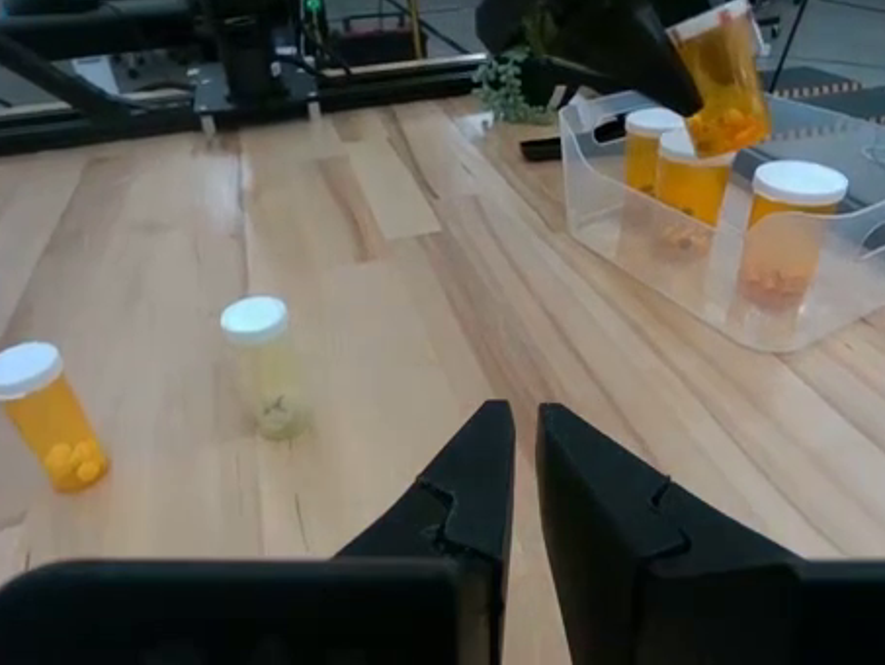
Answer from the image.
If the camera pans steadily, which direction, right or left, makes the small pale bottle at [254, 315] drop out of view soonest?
Right

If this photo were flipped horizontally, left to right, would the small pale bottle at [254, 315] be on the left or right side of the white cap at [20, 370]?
Left

